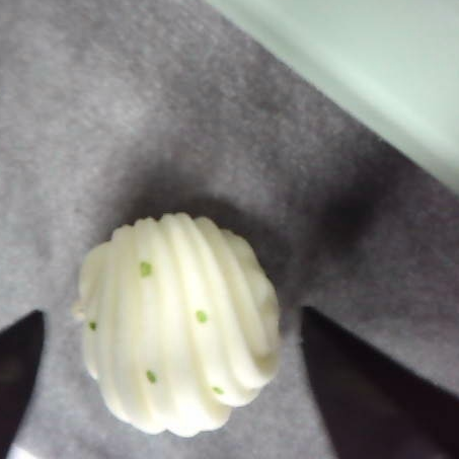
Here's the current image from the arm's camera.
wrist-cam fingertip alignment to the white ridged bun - 0.001 m right, then 0.012 m up
